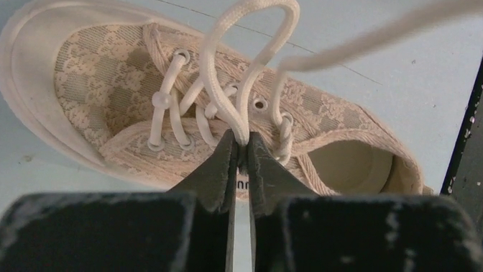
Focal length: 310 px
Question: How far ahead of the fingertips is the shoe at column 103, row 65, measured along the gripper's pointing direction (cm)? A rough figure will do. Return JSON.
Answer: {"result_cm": 3}

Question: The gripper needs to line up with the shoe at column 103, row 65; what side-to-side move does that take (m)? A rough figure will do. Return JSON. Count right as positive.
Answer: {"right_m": -0.07}

